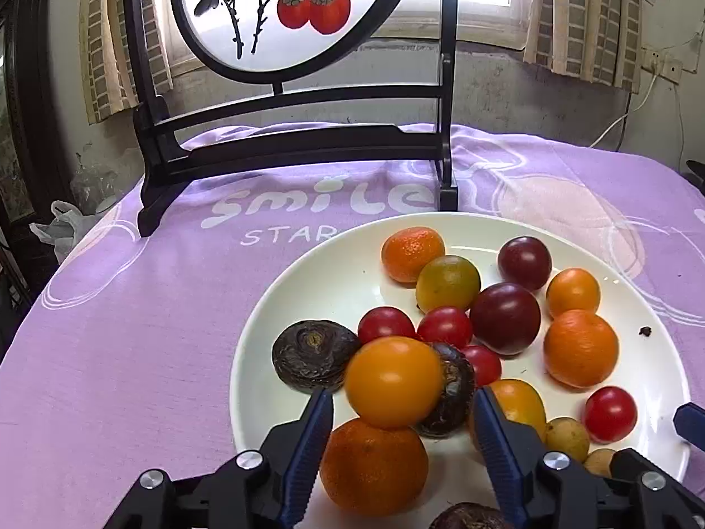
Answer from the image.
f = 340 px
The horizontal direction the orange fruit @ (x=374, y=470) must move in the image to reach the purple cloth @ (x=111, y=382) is left.
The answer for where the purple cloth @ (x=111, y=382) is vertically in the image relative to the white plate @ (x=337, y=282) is down.
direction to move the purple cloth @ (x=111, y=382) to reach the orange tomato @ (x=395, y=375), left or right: right
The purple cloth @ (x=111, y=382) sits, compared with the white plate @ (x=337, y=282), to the left in the photo.
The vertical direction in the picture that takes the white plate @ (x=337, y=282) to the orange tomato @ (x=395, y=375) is down.
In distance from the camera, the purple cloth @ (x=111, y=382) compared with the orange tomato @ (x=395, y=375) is farther.
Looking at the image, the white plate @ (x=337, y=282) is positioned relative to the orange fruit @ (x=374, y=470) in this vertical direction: up.
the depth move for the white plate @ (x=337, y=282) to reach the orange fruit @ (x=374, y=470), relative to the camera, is closer
